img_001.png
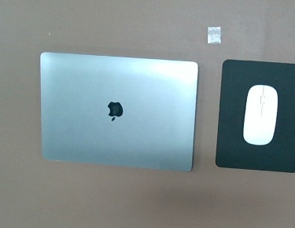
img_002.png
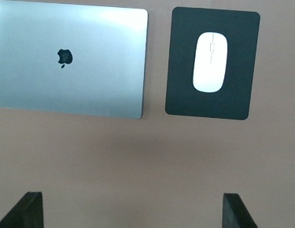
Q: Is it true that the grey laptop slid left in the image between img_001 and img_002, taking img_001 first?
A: yes
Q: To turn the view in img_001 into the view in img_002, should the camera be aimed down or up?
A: down
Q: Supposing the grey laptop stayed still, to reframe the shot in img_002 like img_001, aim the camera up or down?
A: up
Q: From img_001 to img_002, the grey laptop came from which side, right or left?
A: right
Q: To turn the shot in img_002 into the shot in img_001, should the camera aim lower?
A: no
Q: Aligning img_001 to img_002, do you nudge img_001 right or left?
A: left
